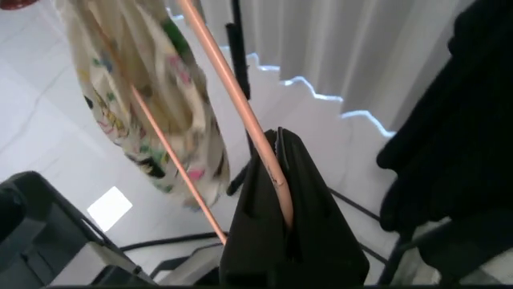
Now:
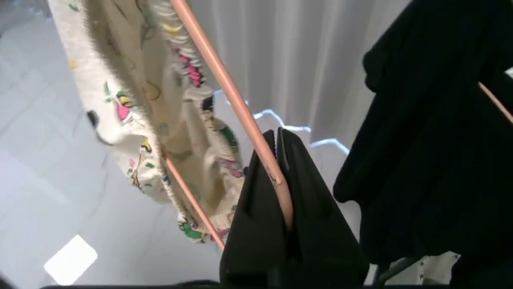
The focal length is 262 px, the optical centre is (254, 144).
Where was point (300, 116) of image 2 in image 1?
[332, 86]
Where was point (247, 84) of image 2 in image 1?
[280, 50]
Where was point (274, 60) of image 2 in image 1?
[310, 25]
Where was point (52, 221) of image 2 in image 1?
[92, 171]
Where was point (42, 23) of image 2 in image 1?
out of view
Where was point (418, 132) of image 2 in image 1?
[464, 102]
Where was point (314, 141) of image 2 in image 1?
[345, 112]
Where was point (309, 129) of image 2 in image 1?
[341, 99]
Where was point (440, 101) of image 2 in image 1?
[496, 67]
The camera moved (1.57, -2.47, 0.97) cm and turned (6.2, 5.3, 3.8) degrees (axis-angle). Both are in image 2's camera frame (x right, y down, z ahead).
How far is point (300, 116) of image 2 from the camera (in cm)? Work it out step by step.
Same point in image 1: (332, 86)
Lens distortion: small
Corrected for the turn = (332, 86) rotated by (-6.2, -5.3, -3.8) degrees = (302, 112)
Shift in y = 112 - 116 = -4 px, too small to triangulate
Depth: about 147.1 cm
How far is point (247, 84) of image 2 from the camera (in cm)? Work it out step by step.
Same point in image 1: (280, 50)
Lens distortion: small
Corrected for the turn = (280, 50) rotated by (-6.2, -5.3, -3.8) degrees = (250, 81)
Shift in x = 250 - 247 = 3 px, too small to triangulate
Depth: about 150.2 cm
